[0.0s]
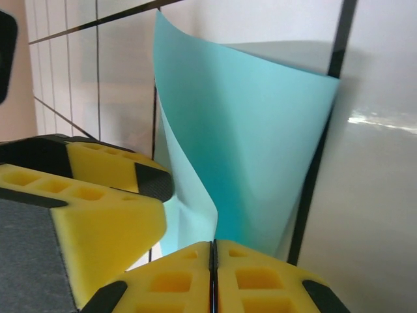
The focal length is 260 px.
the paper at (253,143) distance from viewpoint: 0.092 metres
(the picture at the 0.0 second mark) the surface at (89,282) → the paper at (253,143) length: 0.072 metres
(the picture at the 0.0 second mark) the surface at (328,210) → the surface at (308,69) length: 0.043 metres
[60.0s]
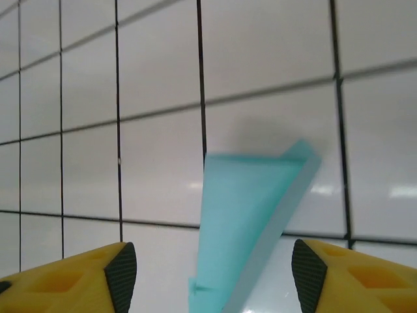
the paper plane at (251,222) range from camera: 0.178 metres
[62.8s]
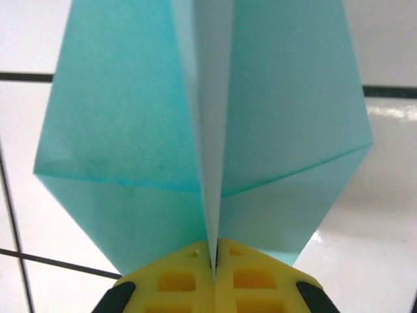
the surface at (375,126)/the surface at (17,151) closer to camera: the surface at (375,126)
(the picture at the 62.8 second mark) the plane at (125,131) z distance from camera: 0.107 metres
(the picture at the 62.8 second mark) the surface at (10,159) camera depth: 0.130 metres
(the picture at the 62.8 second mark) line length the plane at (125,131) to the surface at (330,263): 0.102 metres
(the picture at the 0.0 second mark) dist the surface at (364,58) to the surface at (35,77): 0.573 metres
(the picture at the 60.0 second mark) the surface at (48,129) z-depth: 0.324 metres
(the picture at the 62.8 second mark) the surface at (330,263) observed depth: 0.106 metres
